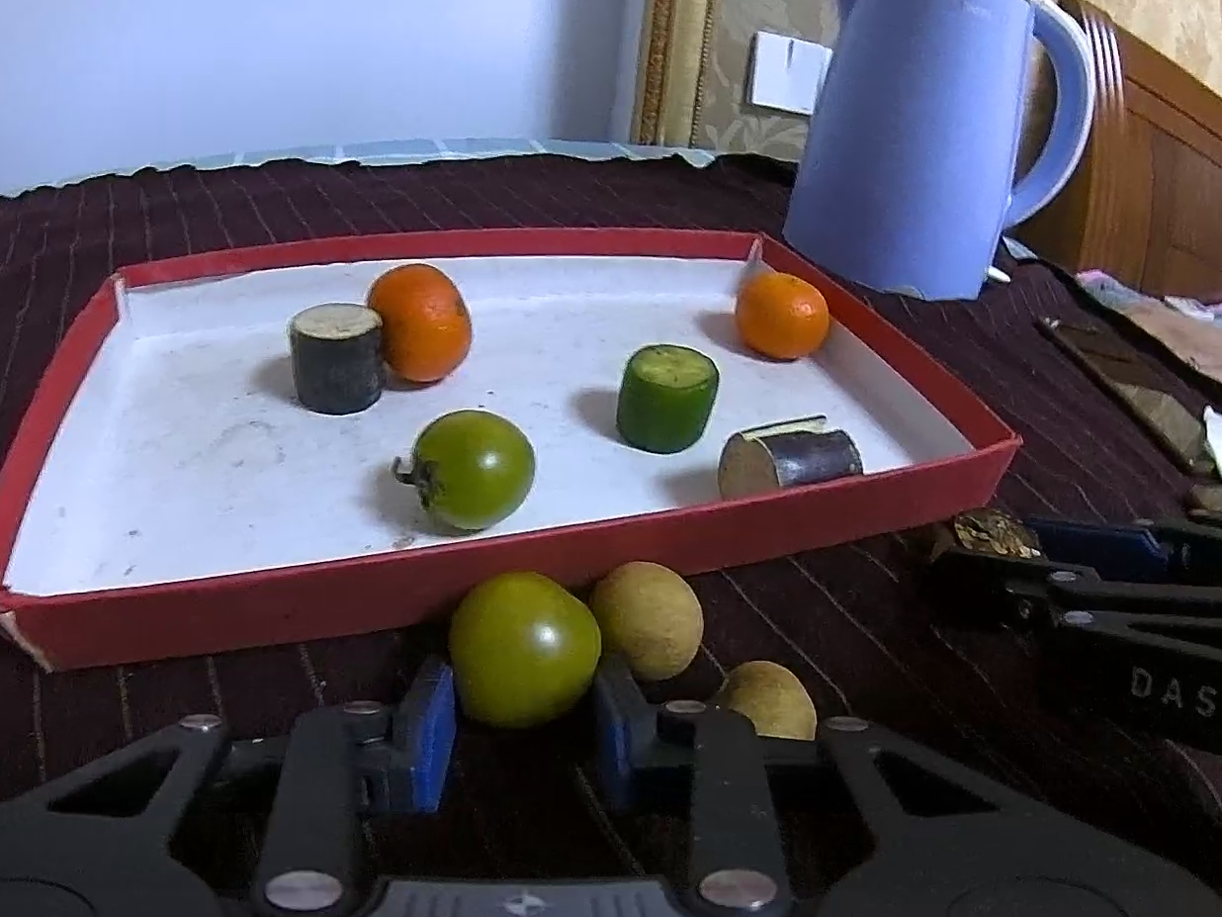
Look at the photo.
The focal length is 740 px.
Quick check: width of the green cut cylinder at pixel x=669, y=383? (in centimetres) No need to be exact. approximately 3 centimetres
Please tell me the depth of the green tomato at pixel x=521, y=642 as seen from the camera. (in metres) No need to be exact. approximately 0.14 metres
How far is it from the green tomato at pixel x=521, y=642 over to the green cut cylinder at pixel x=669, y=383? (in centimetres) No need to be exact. approximately 12 centimetres
